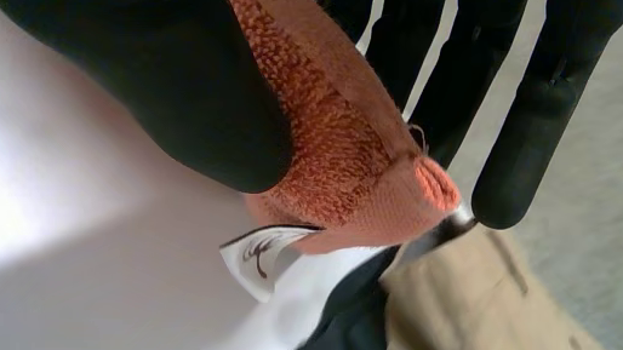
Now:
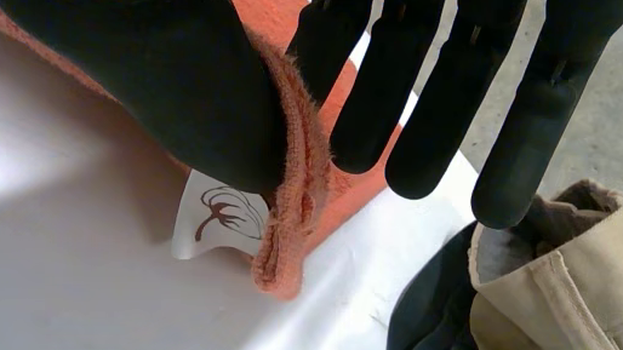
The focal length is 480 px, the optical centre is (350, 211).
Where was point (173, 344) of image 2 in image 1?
[175, 291]
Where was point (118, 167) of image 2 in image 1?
[150, 178]
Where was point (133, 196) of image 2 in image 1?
[158, 198]
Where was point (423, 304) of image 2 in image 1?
[358, 286]
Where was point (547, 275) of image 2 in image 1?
[414, 272]
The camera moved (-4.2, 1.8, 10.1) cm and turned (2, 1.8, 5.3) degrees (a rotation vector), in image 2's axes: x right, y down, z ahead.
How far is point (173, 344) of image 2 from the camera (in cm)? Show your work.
Same point in image 1: (175, 291)
Lens distortion: small
Without the rotation = (175, 291) rotated by (-2, -1.8, -5.3) degrees = (166, 326)
Shift in y = 326 − 344 = -18 px
Pixels from centre = 326 − 211 = 115 px
Depth = (focal length × move down − pixels from centre × move ahead) ÷ shift = (480 × 1.8 − 115 × 10.1) ÷ (-18) = (864 − 1161.5) ÷ (-18) = -297.5 ÷ (-18) = 16.5 cm
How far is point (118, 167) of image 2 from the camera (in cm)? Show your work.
Same point in image 1: (150, 178)
Lens distortion: small
Without the rotation = (150, 178) rotated by (-2, -1.8, -5.3) degrees = (131, 214)
Shift in y = 214 − 167 = 47 px
Pixels from centre = 214 − 211 = 3 px
Depth = (focal length × move down − pixels from centre × move ahead) ÷ shift = (480 × 1.8 − 3 × 10.1) ÷ 47 = (864 − 30.3) ÷ 47 = 833.7 ÷ 47 = 17.7 cm
